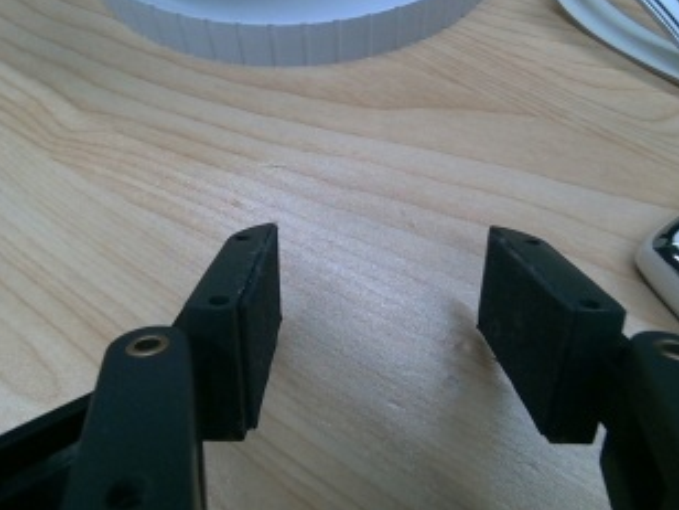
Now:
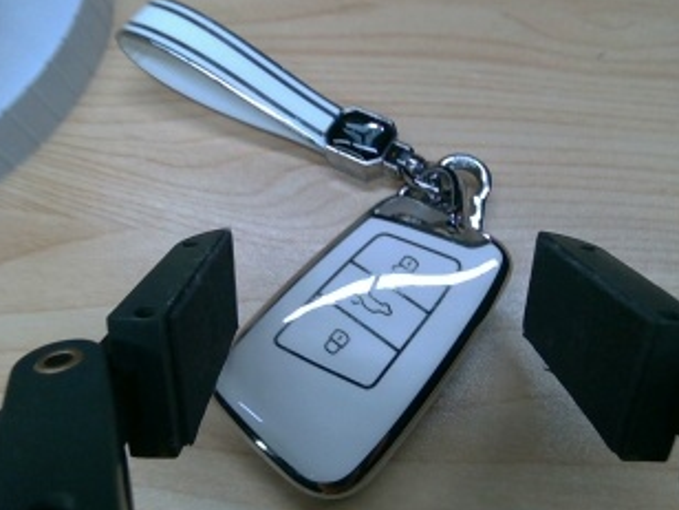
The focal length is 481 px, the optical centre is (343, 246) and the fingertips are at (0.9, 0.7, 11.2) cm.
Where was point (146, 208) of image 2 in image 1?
[547, 104]
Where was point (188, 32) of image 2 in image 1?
out of view
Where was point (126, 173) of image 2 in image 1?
[526, 72]
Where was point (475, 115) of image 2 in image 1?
out of view
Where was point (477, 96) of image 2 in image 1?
out of view
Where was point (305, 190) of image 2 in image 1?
out of view
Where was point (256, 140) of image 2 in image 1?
[649, 80]
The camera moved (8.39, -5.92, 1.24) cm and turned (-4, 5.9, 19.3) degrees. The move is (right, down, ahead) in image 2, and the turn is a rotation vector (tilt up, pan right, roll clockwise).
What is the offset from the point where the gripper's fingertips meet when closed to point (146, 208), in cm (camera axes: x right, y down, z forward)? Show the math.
Same point in image 1: (547, 104)
Lens distortion: small
Without the rotation = (547, 104) rotated by (4, -5.9, -19.3) degrees = (434, 21)
Parallax in x = 434 - 146 = 288 px
Pixels from centre = 434 - 343 = 91 px
Depth = (focal length × move right - pixels from centre × move ahead) / parallax = (481 × 8.39 - 91 × 1.24) / 288 = (4035.59 - 112.84) / 288 = 3922.75 / 288 = 13.6 cm
Right of the camera = (x - centre x) × depth / focal length = (146 - 343) × 13.6 / 481 = -5.6 cm
Down from the camera = (y - centre y) × depth / focal length = (208 - 246) × 13.6 / 481 = -1.1 cm
Offset = (right, down, depth) - fingertips = (-5.6, -1.1, 13.6) - (0.9, 0.7, 11.2) = (-6.5, -1.8, 2.4) cm
Between the fingers? no
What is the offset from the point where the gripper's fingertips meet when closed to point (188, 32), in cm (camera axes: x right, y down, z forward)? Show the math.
Same point in image 1: out of view, so can't triangulate
Depth by eye ≈ 13.4 cm
Right of the camera = (x - centre x) × depth / focal length = (188 - 343) × 13.4 / 481 = -4.3 cm
Down from the camera = (y - centre y) × depth / focal length = (32 - 246) × 13.4 / 481 = -6.0 cm
Offset = (right, down, depth) - fingertips = (-4.3, -6.0, 13.4) - (0.9, 0.7, 11.2) = (-5.2, -6.7, 2.2) cm
Between the fingers? no
